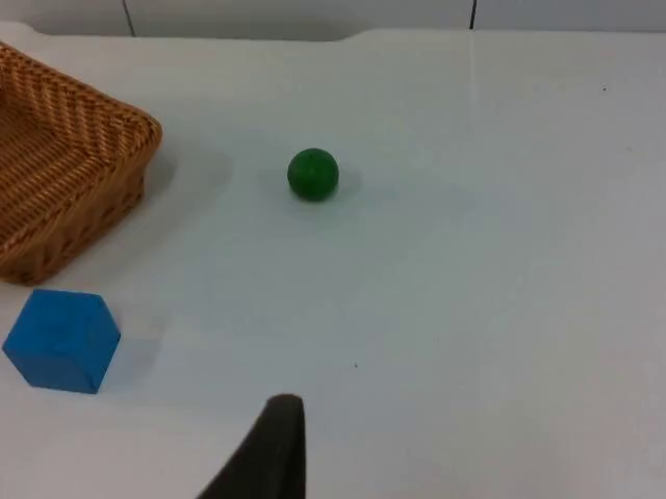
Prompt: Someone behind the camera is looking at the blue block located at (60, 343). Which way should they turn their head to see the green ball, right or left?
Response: right

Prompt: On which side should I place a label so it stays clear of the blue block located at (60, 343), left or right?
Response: right

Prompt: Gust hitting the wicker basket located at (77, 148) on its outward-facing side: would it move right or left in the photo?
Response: right

